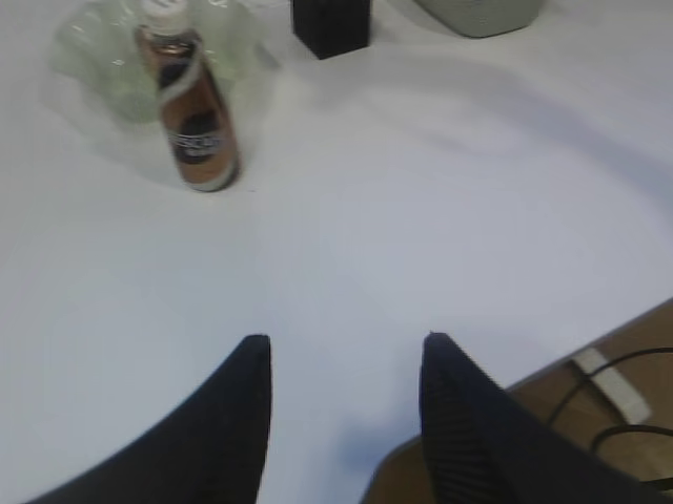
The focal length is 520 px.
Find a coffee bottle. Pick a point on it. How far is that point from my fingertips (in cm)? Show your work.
Where the fingertips would meet: at (347, 371), depth: about 12.0 cm
Coffee bottle: at (195, 116), depth: about 41.1 cm
Forward = object depth - fingertip depth = 41.1 - 12.0 = 29.1 cm
Right of the fingertips: about -11.5 cm
Down from the fingertips: about -12.6 cm
Total distance = sqrt(forward^2 + right^2 + down^2) = sqrt(29.1^2 + (-11.5)^2 + (-12.6)^2) = 33.7 cm
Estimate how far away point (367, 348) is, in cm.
37.9
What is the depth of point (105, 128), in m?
0.53
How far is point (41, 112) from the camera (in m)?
0.54
